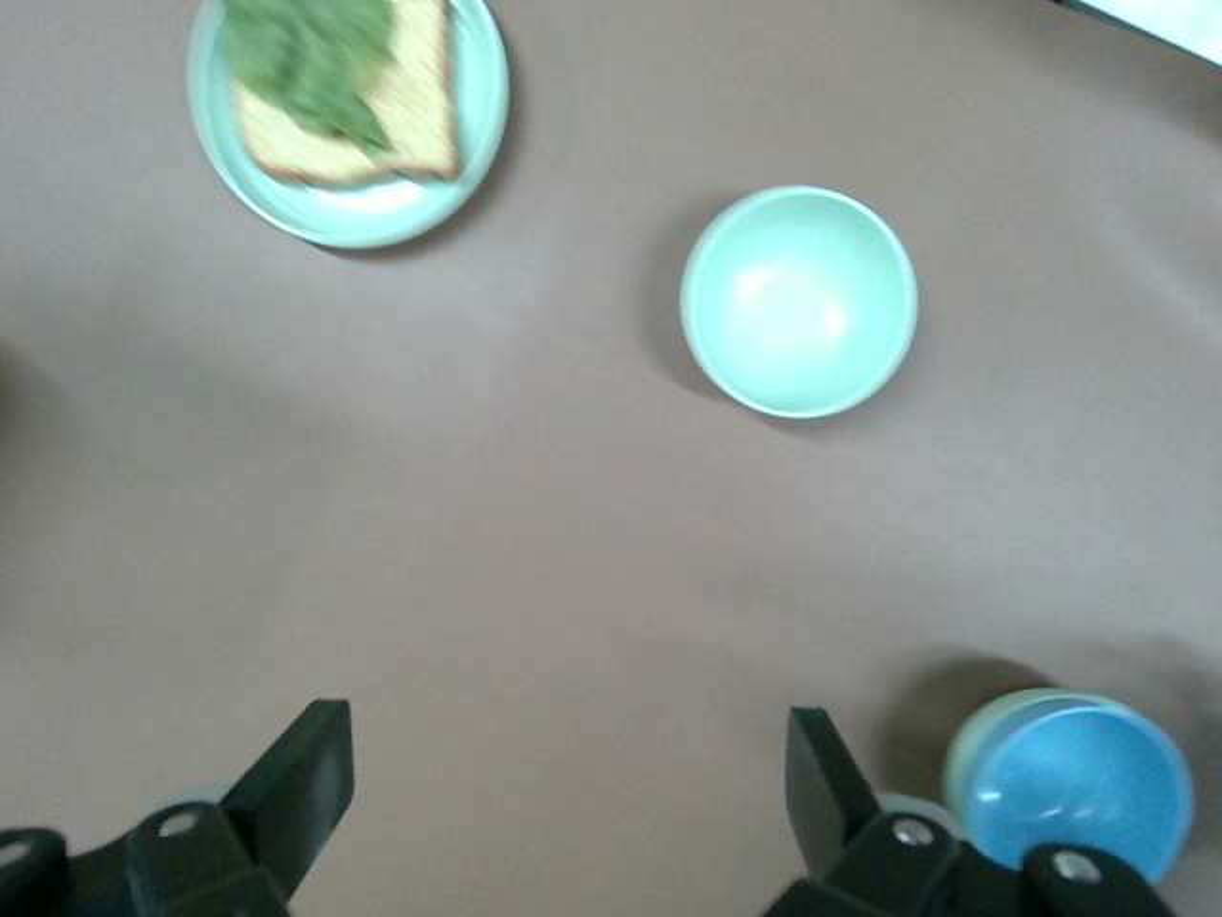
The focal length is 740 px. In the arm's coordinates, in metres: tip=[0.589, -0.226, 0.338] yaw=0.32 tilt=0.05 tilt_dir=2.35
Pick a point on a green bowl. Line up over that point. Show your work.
Green bowl: pixel (978, 734)
Going straight down, the gripper lands at: (613, 535)
Error right in the image ≈ 0.224 m
Error up in the image ≈ -0.121 m
Image right, in the arm's axes = (cos(yaw), sin(yaw)) = (cos(0.32), sin(0.32)) = (0.949, 0.315)
Image up, in the arm's axes = (-sin(yaw), cos(yaw)) = (-0.315, 0.949)
Move = error right × image right + error up × image up = 0.224 × (0.949, 0.315) + (-0.121) × (-0.315, 0.949) = (0.251, -0.044) m
Target = tip + move = (0.589, -0.226) + (0.251, -0.044) = (0.840, -0.270) m
Length of the move = √(0.251² + (-0.044)²) = 0.255 m
Lined up before the move (within 0.02 m)? 0.255 ≥ 0.02, so no
